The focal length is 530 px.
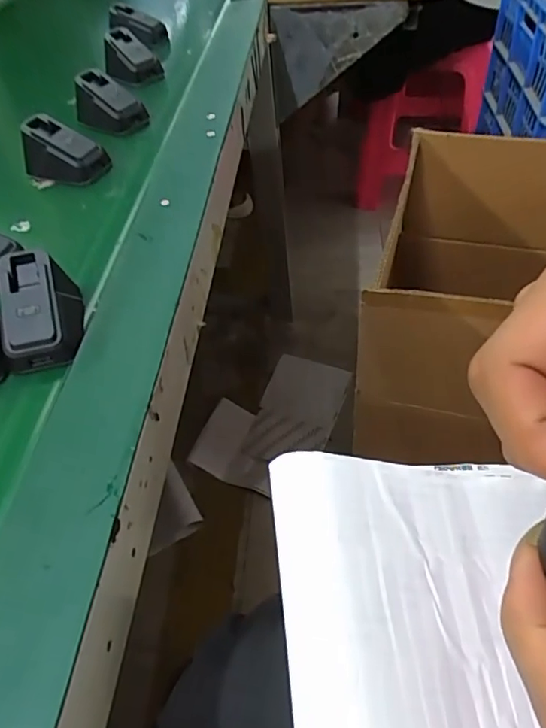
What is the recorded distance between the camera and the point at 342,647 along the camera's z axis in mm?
200

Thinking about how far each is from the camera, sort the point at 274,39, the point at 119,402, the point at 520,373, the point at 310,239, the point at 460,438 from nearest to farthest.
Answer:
the point at 520,373
the point at 119,402
the point at 460,438
the point at 274,39
the point at 310,239

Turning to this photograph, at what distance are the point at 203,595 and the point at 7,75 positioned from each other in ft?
3.177

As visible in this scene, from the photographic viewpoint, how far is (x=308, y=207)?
1.564 m

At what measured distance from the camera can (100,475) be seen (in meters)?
0.248

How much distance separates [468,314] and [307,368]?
65.7 cm

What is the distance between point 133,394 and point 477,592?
0.640 feet

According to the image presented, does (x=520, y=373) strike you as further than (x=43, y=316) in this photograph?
No

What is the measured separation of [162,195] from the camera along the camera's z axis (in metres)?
0.409

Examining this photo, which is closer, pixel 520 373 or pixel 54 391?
pixel 520 373

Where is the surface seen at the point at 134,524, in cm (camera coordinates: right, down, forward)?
(-6.6, 7.7, 25.3)

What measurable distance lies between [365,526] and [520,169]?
0.696 m

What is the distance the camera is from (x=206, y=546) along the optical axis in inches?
38.28

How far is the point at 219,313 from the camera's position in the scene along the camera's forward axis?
1.261 m

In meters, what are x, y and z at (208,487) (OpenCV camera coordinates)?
(-0.128, 0.246, 1.045)

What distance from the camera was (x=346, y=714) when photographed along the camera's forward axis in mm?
187

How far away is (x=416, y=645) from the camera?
0.690 ft

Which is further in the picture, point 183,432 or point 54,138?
point 183,432

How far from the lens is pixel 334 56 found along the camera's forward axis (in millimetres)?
819

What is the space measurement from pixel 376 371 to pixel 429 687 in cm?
46.5

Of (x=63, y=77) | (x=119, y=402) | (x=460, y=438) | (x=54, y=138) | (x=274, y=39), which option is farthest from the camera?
(x=63, y=77)

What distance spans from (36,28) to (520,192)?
2.976 ft

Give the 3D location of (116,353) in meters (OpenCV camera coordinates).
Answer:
(-0.092, -0.006, 0.308)
